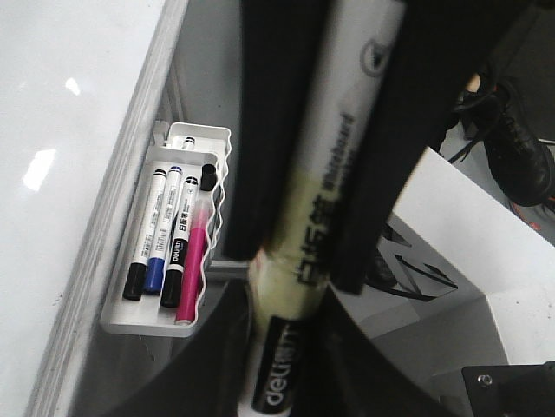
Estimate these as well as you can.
Does the gap between the lens and the spot at pixel (16, 59) exceed 10 cm?
1: Yes
2: No
1
In terms of distance to the camera, which is greater: the marker at (333, 174) or the spot at pixel (19, 273)?
1: the spot at pixel (19, 273)
2: the marker at (333, 174)
1
depth of the spot at pixel (522, 329)
1: 69 cm
2: 36 cm
3: 18 cm
2
Tell me: the spot at pixel (255, 270) or the spot at pixel (179, 188), which is nearer the camera?
1: the spot at pixel (179, 188)
2: the spot at pixel (255, 270)
2
Work out how far the spot at pixel (430, 200) is from the camera's viewpoint.
1: 26 cm
2: 42 cm
2
